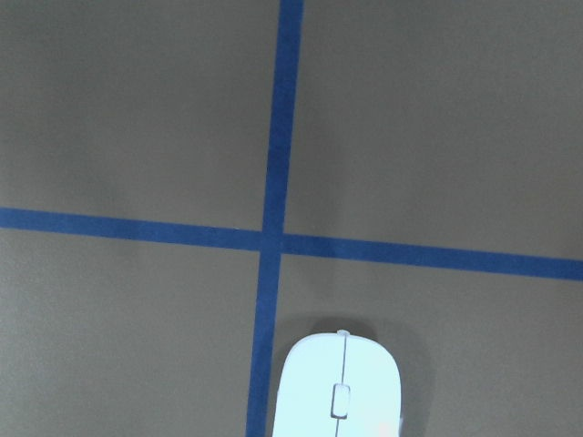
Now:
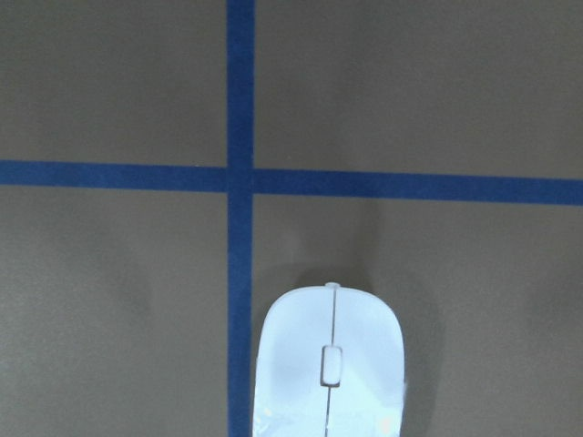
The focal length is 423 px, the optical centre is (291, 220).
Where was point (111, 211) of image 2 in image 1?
[161, 261]
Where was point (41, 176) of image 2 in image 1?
[104, 229]
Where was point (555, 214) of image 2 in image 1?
[529, 283]
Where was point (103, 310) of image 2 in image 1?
[145, 343]
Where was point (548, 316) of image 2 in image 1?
[522, 366]
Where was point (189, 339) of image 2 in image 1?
[218, 371]
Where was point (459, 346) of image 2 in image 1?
[446, 388]
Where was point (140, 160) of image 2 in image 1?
[190, 221]
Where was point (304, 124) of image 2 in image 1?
[328, 200]
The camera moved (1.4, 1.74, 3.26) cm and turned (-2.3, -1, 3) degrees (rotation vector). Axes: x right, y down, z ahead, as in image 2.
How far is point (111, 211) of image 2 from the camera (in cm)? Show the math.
Same point in image 1: (161, 261)
Lens distortion: small
Corrected for the turn = (161, 261) rotated by (2.3, 1, -3) degrees = (171, 250)
Shift in x = 171 - 111 = 60 px
Pixels from centre = 171 - 291 = -120 px
Depth = (focal length * move right - pixels from centre * move ahead) / shift = (423 * 1.4 - (-120) * 3.26) / 60 = (592.2 - (-391.2)) / 60 = 983.4 / 60 = 16.4 cm
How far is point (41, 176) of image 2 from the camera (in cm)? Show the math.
Same point in image 1: (104, 229)
Lens distortion: small
Corrected for the turn = (104, 229) rotated by (2.3, 1, -3) degrees = (113, 222)
Shift in x = 113 - 41 = 72 px
Pixels from centre = 113 - 291 = -178 px
Depth = (focal length * move right - pixels from centre * move ahead) / shift = (423 * 1.4 - (-178) * 3.26) / 72 = (592.2 - (-580.28)) / 72 = 1172.48 / 72 = 16.3 cm
